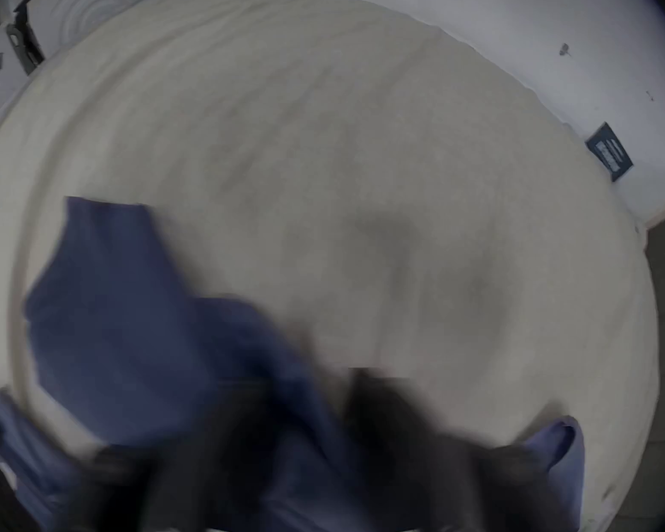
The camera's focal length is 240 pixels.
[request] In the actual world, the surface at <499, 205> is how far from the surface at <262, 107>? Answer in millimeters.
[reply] ~185 mm
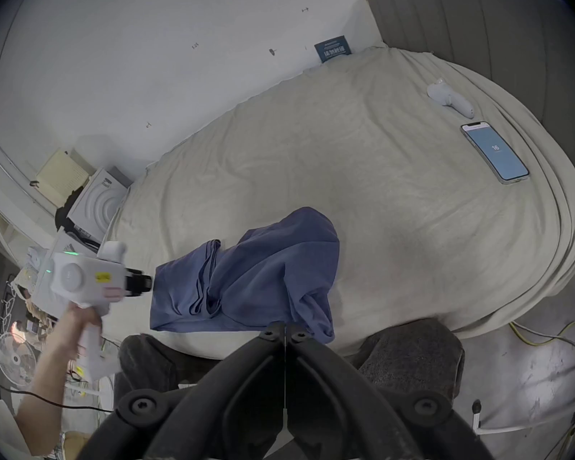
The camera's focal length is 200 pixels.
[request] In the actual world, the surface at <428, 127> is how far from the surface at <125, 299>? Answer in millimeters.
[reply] ~878 mm
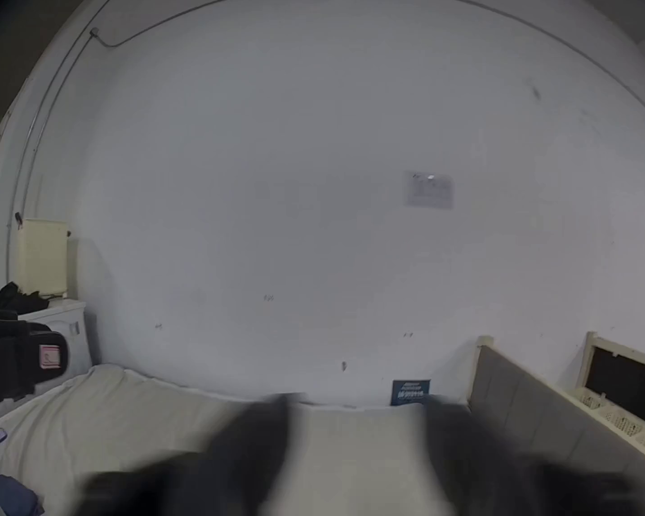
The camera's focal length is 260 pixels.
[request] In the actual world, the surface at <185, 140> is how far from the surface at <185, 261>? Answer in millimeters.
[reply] ~641 mm
